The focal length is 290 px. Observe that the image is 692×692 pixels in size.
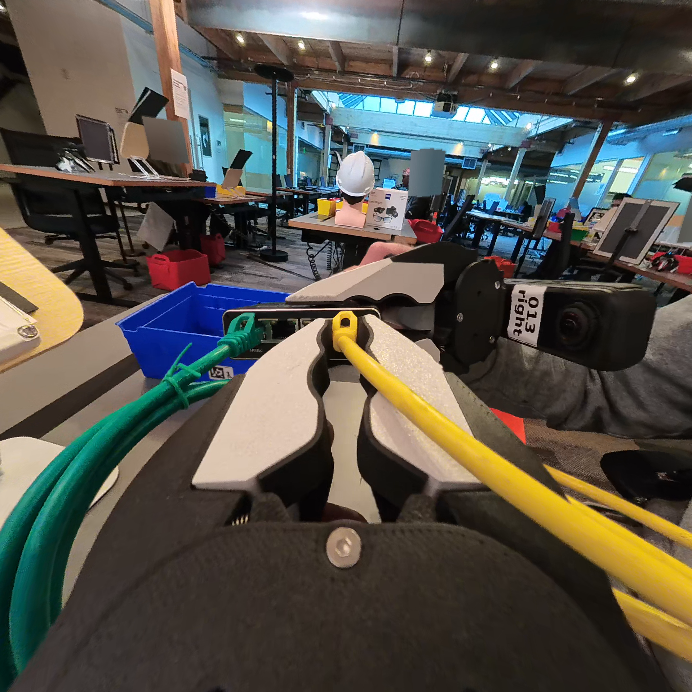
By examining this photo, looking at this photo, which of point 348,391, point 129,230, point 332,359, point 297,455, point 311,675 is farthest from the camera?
point 129,230

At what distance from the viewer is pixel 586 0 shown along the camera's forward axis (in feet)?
9.419

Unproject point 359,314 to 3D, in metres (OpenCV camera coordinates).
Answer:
(0.007, -0.016, 0.148)

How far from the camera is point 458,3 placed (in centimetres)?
297.8

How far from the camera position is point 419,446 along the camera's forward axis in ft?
0.231

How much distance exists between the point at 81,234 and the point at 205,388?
104.31 inches

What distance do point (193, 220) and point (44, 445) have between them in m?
3.319

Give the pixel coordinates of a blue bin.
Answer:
(168, 329)

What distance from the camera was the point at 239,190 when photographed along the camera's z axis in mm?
3597

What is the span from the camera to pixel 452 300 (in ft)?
0.638

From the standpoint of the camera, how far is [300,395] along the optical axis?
0.085 metres

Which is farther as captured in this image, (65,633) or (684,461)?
(684,461)

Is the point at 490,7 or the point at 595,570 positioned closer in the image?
the point at 595,570

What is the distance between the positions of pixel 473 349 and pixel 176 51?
506.2 cm

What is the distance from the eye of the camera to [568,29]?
2.989 m

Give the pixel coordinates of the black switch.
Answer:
(284, 331)

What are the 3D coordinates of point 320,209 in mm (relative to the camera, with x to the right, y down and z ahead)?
(-188, -1014, 2153)

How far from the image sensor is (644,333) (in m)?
0.143

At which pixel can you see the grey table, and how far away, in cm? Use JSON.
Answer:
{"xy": [75, 375], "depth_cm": 46.5}

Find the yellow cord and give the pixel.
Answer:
[449, 419]

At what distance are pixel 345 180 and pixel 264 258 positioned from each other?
97.88 inches
